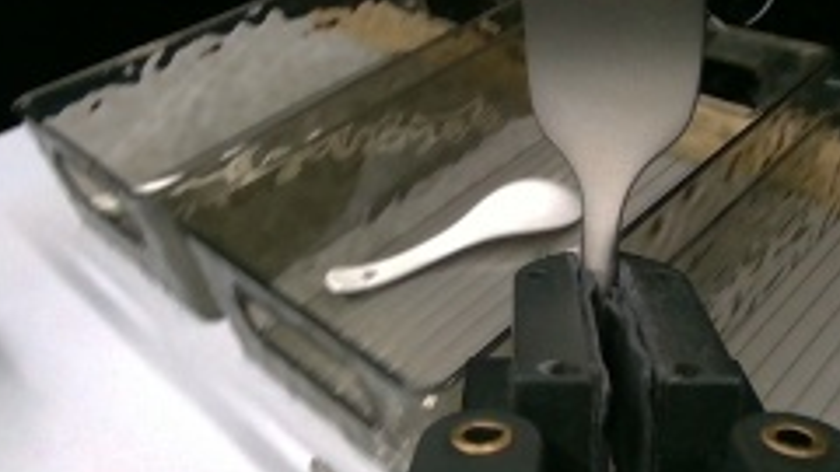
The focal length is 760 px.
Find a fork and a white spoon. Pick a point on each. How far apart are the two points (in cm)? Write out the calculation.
Fork: pixel (614, 8), depth ~ 8.6 cm
White spoon: pixel (537, 204), depth ~ 38.6 cm
Gap in the image plane ~ 0.1 cm
Depth gap = 38.6 - 8.6 = 30.0 cm
Total distance = sqrt(gap in the image plane**2 + depth gap**2) = sqrt(0.1**2 + 30.0**2) = 30.0 cm
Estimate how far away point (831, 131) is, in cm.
33.2
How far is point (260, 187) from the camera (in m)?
0.35
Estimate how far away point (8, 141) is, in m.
0.54
